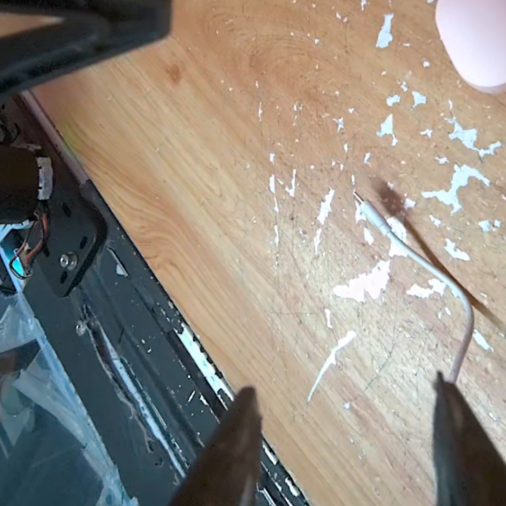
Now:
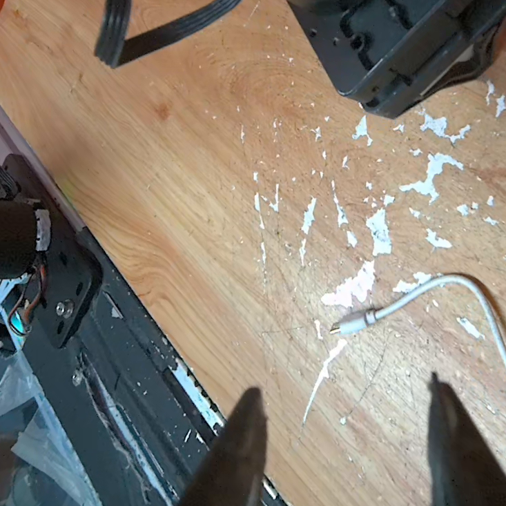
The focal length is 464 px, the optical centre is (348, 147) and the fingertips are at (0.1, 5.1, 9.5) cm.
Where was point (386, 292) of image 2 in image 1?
[399, 293]
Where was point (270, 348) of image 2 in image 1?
[278, 328]
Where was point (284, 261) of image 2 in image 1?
[298, 248]
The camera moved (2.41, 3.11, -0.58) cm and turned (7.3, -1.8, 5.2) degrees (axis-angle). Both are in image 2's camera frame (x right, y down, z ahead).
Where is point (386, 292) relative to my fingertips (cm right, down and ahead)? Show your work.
Same point in image 1: (399, 293)
Lens distortion: small
With the camera's turn undone = (399, 293) rotated by (-7.3, 1.8, -5.2) degrees = (433, 356)
Shift in y = 356 - 292 = 64 px
Pixels from centre = 356 - 147 = 209 px
Depth = (focal length * move down - pixels from centre * move ahead) / shift = (464 * 3.11 - 209 * (-0.58)) / 64 = (1443.04 - (-121.22)) / 64 = 1564.26 / 64 = 24.4 cm
Right of the camera: about 2.0 cm
Down from the camera: about 7.1 cm
Offset = (right, down, depth) - fingertips = (2.0, 7.1, 24.4) - (0.1, 5.1, 9.5) = (1.9, 2.0, 14.9) cm
Would the fingertips close on that exact spot? no
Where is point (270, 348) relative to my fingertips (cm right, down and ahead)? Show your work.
Same point in image 1: (278, 328)
Lens distortion: small
With the camera's turn undone = (278, 328) rotated by (-7.3, 1.8, -5.2) degrees = (309, 405)
Shift in y = 405 - 348 = 57 px
Pixels from centre = 405 - 147 = 258 px
Depth = (focal length * move down - pixels from centre * move ahead) / shift = (464 * 3.11 - 258 * (-0.58)) / 57 = (1443.04 - (-149.64)) / 57 = 1592.68 / 57 = 27.9 cm
Right of the camera: about -4.7 cm
Down from the camera: about 11.3 cm
Offset = (right, down, depth) - fingertips = (-4.7, 11.3, 27.9) - (0.1, 5.1, 9.5) = (-4.8, 6.2, 18.4) cm
Would the fingertips close on that exact spot? no
